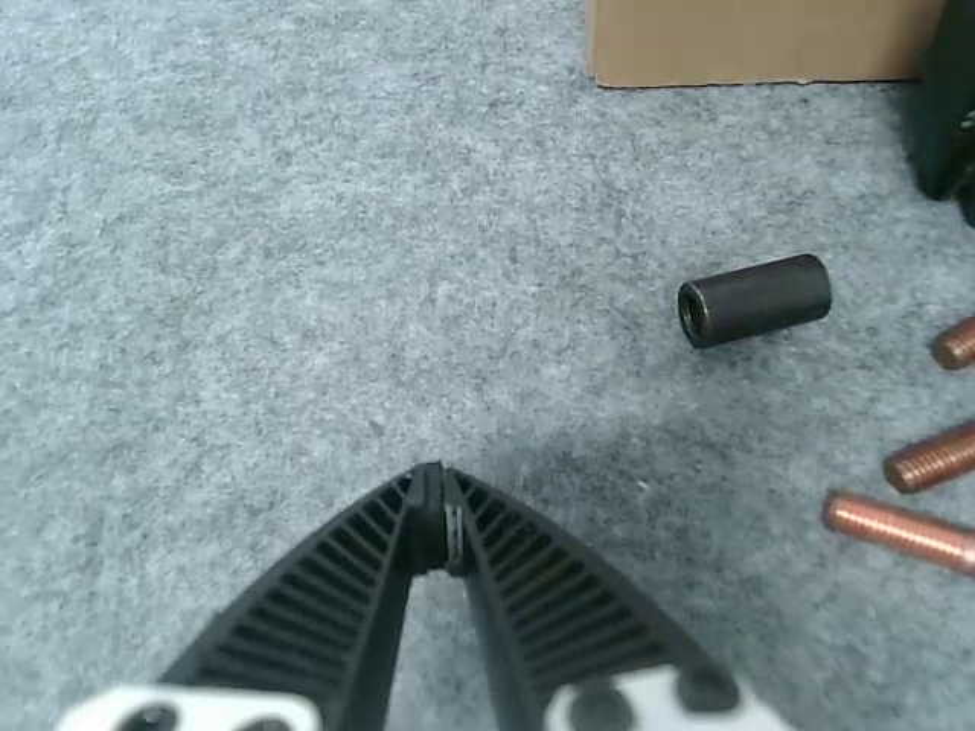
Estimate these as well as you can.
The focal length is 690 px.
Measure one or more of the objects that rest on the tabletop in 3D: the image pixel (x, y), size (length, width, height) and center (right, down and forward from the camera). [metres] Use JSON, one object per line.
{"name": "black metal cylinder", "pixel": [773, 296], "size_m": [0.035, 0.016, 0.017], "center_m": [0.069, -0.014, 0.181]}

